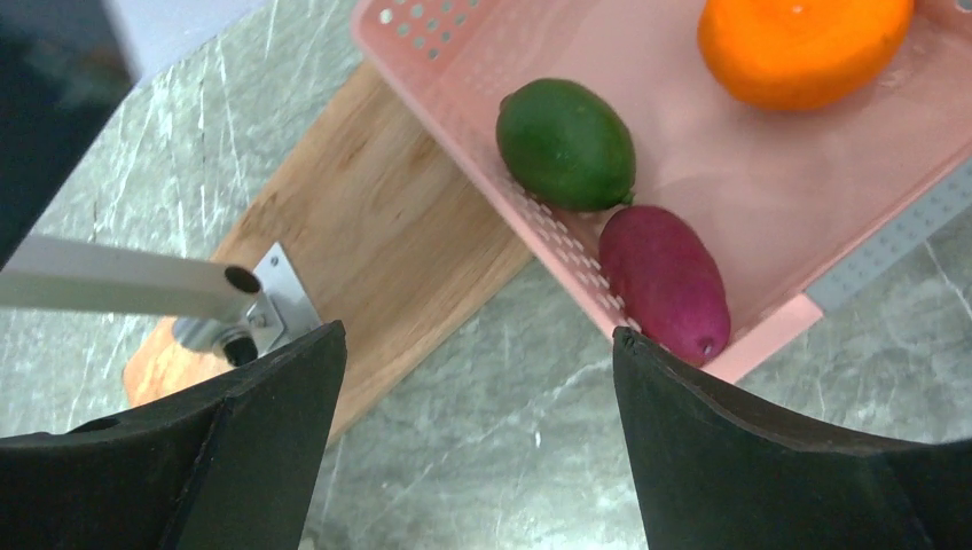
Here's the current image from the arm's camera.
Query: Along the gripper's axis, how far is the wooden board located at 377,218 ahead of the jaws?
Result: 19 cm forward.
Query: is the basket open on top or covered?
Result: it's open on top, with nothing covering it.
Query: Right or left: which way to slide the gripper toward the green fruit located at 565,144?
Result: Right, I think.
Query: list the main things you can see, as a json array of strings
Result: ["pink basket", "green fruit", "purple oval fruit", "orange fruit", "wooden board", "metal pole with bracket", "gripper fingers"]
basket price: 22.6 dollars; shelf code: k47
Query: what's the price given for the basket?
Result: 22.6 dollars
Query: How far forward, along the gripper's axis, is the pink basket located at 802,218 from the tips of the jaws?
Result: Approx. 10 cm.
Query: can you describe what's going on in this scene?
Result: a gripper with two dark fingers is over a grey-green marbled surface. a pink basket holding a few fruit-like items sits on the right, and a wooden board with a metal bracket and pole is on the left.
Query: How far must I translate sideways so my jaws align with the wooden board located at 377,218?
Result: 8 cm to the left.
